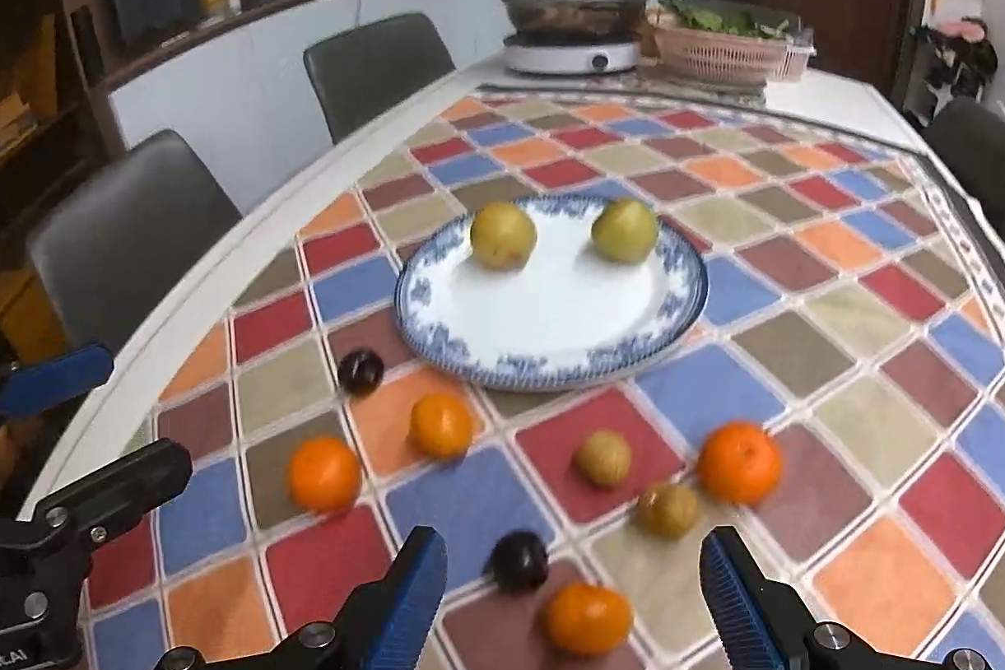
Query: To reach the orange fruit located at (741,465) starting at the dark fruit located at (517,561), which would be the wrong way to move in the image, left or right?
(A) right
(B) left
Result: B
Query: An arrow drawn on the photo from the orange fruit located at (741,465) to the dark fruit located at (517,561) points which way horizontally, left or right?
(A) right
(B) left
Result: B
